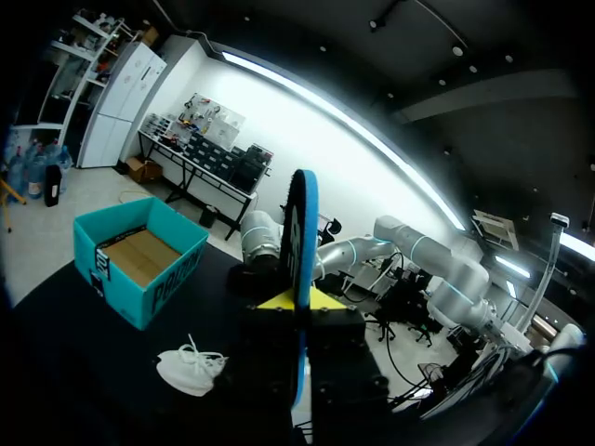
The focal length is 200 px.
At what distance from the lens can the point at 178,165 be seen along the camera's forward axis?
9.708ft

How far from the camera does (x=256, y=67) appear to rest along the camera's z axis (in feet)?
7.623

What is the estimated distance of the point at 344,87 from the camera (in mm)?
2676

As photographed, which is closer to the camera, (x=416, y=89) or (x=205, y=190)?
(x=416, y=89)

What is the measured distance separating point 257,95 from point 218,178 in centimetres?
163.7

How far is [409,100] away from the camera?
220.9cm

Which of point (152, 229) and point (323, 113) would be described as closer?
point (152, 229)

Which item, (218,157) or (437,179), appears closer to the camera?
(218,157)

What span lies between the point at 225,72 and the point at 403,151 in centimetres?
349.9

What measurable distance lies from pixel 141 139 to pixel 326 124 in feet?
11.071

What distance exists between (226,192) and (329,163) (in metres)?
1.797

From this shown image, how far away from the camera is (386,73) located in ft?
7.257

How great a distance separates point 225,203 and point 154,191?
1.281 metres

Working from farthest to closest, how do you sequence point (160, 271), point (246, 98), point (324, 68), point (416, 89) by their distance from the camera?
1. point (246, 98)
2. point (324, 68)
3. point (416, 89)
4. point (160, 271)

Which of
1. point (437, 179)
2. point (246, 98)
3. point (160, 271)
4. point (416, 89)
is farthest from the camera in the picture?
point (437, 179)

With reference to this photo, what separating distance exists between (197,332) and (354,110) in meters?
3.361

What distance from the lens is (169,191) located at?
288.5 cm

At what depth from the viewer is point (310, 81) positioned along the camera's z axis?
8.535ft

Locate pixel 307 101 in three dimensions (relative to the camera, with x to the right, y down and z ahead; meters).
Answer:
(0.112, -2.006, 2.931)

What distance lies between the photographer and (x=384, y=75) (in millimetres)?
2279

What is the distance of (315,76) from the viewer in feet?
8.504

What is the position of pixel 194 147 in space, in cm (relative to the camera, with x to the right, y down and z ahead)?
(-159.0, -107.6, 249.7)

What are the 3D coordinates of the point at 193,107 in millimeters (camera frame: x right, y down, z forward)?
(-1949, -2037, 2762)
